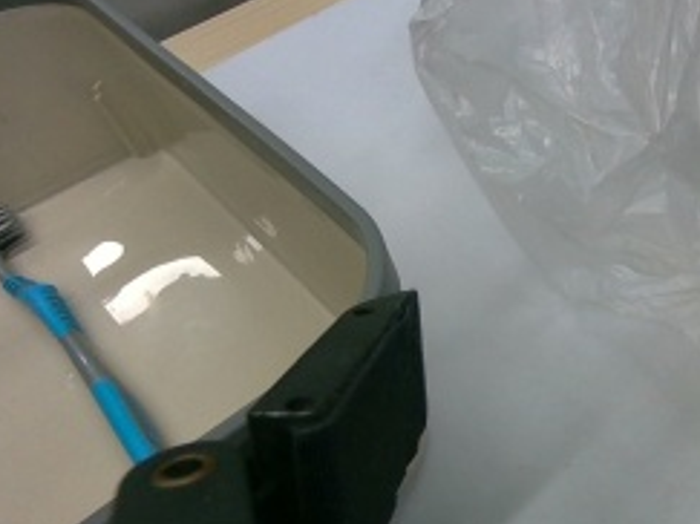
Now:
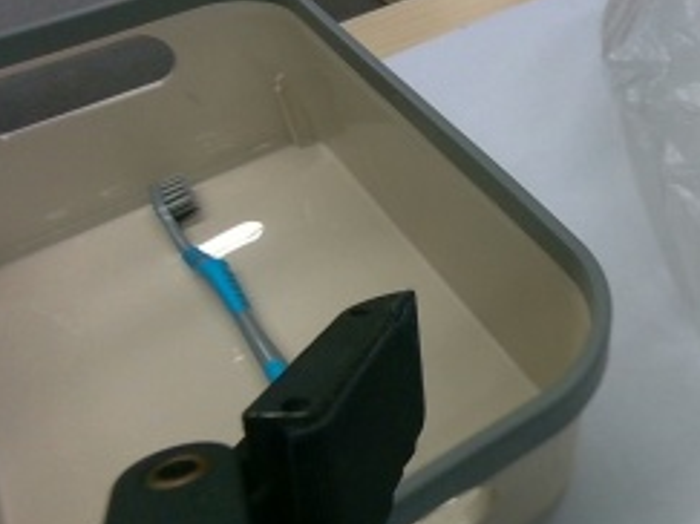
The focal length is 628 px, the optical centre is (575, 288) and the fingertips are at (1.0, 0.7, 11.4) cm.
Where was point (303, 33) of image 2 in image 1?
[105, 35]
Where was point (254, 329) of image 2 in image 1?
[81, 351]
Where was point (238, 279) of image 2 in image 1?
[66, 303]
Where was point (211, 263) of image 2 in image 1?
[34, 290]
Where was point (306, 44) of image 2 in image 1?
[112, 47]
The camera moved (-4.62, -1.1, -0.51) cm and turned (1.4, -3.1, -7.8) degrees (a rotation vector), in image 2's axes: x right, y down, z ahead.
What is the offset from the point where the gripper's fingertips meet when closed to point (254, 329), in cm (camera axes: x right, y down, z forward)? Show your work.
Match in image 1: (81, 351)
Lens distortion: small
Corrected for the turn = (81, 351) rotated by (-1.4, 3.1, 7.8) degrees = (128, 301)
Parallax in x = 128 − 254 = -126 px
Pixels from centre = 128 − 575 = -447 px
Depth = (focal length × move right − pixels from centre × move ahead) ÷ parallax = (628 × (-4.62) − (-447) × (-0.51)) ÷ (-126) = (-2901.36 − 227.97) ÷ (-126) = -3129.33 ÷ (-126) = 24.8 cm
Right of the camera = (x − centre x) × depth ÷ focal length = (254 − 575) × 24.8 ÷ 628 = -12.7 cm
Down from the camera = (y − centre y) × depth ÷ focal length = (329 − 288) × 24.8 ÷ 628 = 1.6 cm
Offset = (right, down, depth) − fingertips = (-12.7, 1.6, 24.8) − (1.0, 0.7, 11.4) = (-13.7, 0.9, 13.4) cm
Between the fingers? no
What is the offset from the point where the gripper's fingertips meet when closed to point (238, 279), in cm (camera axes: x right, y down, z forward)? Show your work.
Match in image 1: (66, 303)
Lens distortion: small
Corrected for the turn = (66, 303) rotated by (-1.4, 3.1, 7.8) degrees = (122, 253)
Parallax in x = 122 − 238 = -116 px
Pixels from centre = 122 − 575 = -453 px
Depth = (focal length × move right − pixels from centre × move ahead) ÷ parallax = (628 × (-4.62) − (-453) × (-0.51)) ÷ (-116) = (-2901.36 − 231.03) ÷ (-116) = -3132.39 ÷ (-116) = 27.0 cm
Right of the camera = (x − centre x) × depth ÷ focal length = (238 − 575) × 27.0 ÷ 628 = -14.5 cm
Down from the camera = (y − centre y) × depth ÷ focal length = (279 − 288) × 27.0 ÷ 628 = -0.4 cm
Offset = (right, down, depth) − fingertips = (-14.5, -0.4, 27.0) − (1.0, 0.7, 11.4) = (-15.5, -1.1, 15.6) cm
Between the fingers? no
